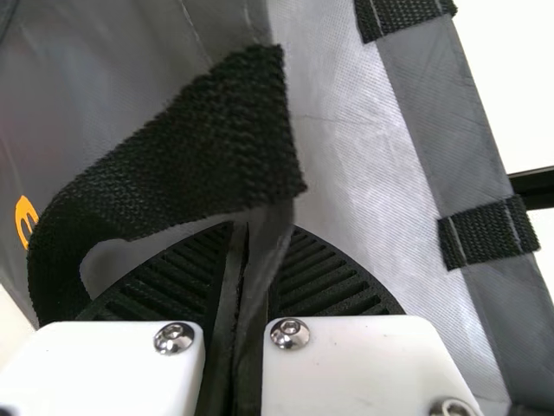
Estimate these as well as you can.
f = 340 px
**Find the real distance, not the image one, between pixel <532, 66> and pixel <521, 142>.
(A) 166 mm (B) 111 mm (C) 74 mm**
C

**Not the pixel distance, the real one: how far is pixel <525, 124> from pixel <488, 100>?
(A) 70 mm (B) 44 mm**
B

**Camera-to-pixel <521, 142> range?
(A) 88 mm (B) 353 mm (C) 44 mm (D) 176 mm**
B

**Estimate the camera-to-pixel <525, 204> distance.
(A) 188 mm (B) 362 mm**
B

